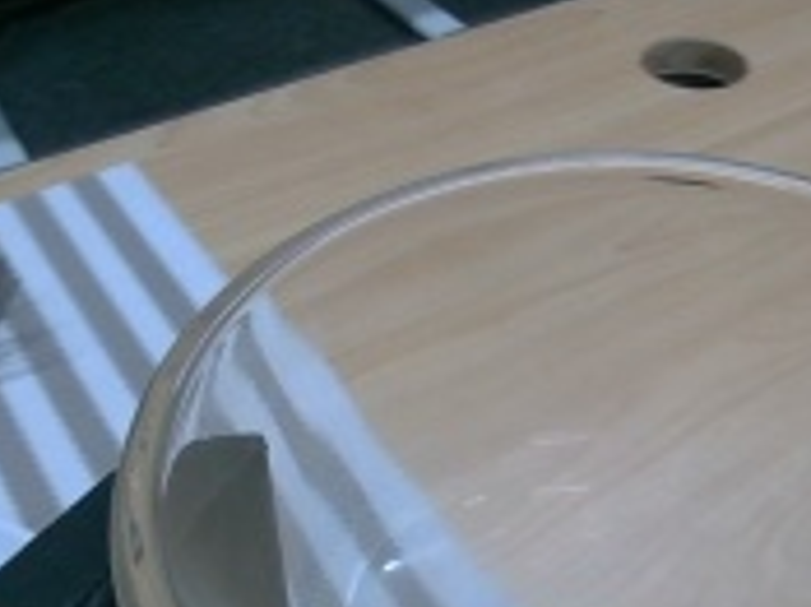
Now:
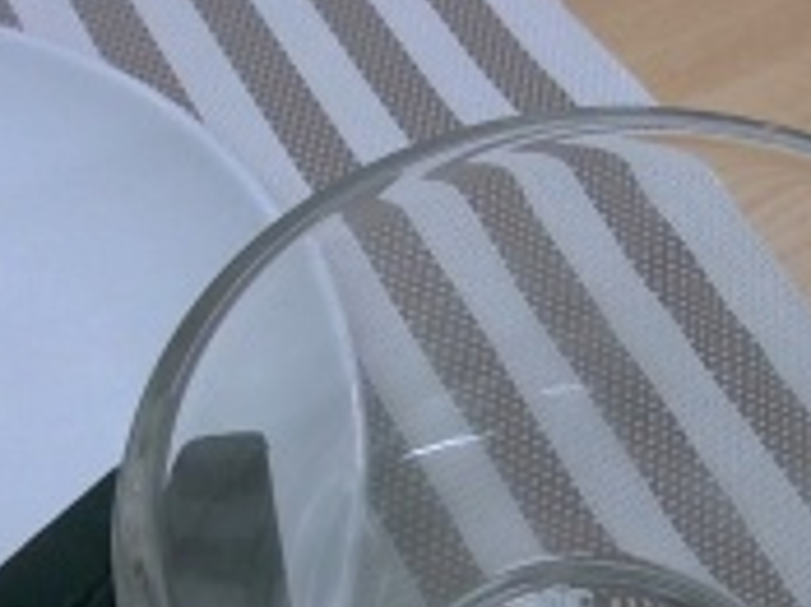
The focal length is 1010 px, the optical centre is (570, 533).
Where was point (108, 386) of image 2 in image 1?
out of view
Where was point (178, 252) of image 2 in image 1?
out of view
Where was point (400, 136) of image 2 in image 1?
hidden
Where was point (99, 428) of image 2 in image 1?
out of view
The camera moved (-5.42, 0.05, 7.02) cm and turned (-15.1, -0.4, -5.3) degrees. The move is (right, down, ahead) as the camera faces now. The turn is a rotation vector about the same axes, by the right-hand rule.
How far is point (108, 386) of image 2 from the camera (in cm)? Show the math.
Same point in image 1: out of view, so can't triangulate
Depth by eye ≈ 17.5 cm
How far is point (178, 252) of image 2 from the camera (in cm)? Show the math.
Same point in image 1: out of view, so can't triangulate
Depth by eye ≈ 17.9 cm
